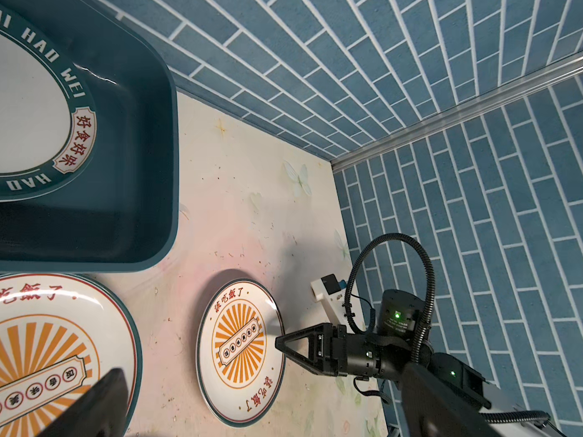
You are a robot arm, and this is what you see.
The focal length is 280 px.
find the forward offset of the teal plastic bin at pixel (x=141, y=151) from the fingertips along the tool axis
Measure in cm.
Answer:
28.5 cm.
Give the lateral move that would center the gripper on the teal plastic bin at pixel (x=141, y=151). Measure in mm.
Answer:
Left: 146 mm.
